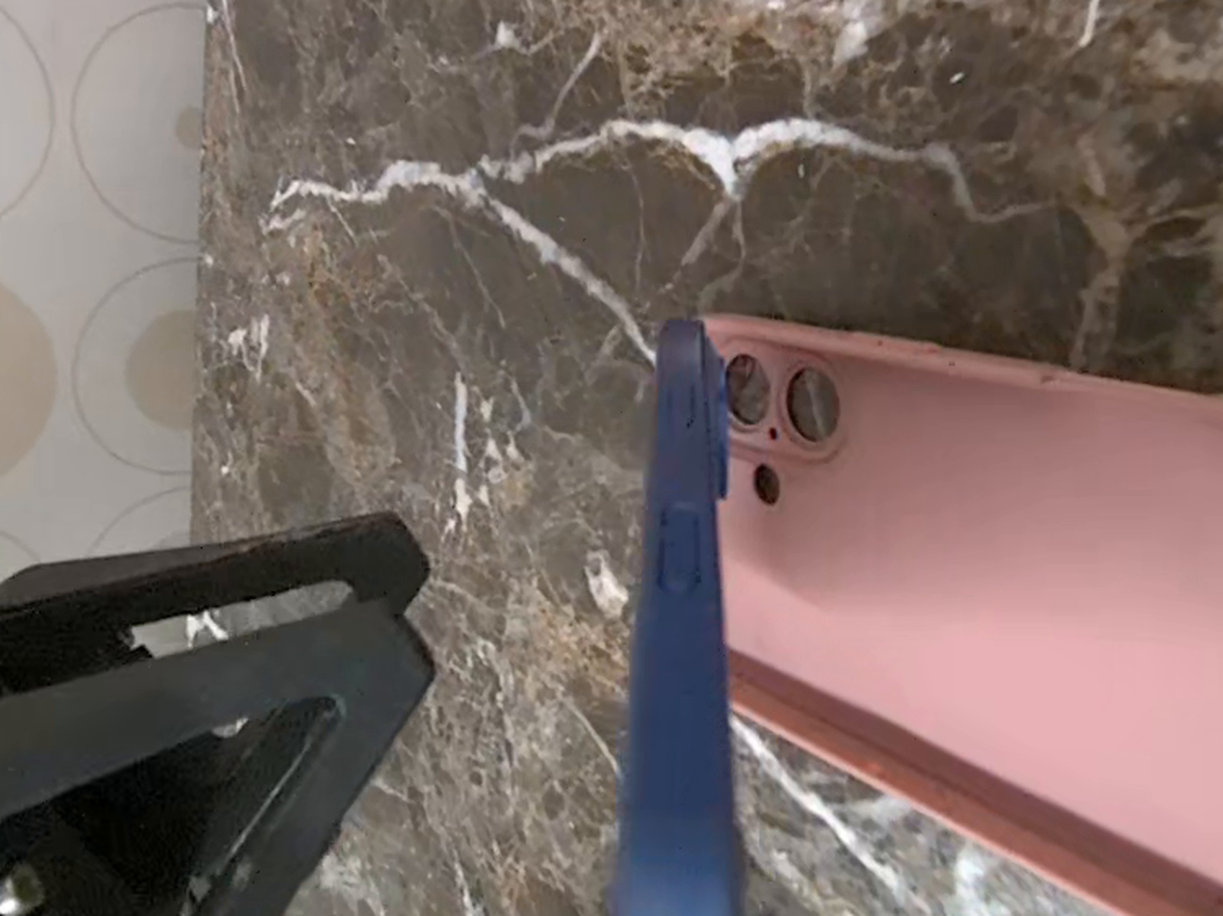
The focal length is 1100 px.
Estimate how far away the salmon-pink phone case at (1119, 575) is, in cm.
16.5
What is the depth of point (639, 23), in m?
0.245
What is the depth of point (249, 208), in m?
0.426
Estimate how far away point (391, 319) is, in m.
0.342
